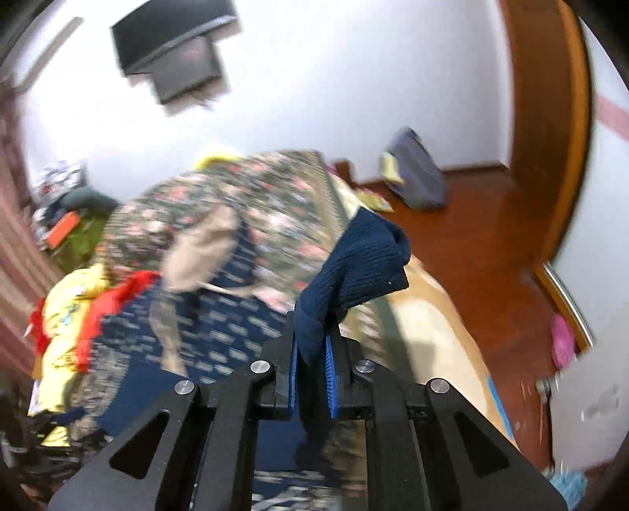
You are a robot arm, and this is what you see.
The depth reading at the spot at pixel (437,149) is 135.3 cm.
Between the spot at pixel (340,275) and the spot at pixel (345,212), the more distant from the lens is the spot at pixel (345,212).
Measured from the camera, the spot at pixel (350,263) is 9.9 cm away.
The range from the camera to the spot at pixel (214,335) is 28.0 cm.
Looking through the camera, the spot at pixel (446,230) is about 110.5 cm away.
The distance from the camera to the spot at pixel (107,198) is 123.8 cm.
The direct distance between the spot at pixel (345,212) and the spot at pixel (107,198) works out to 167.2 cm.
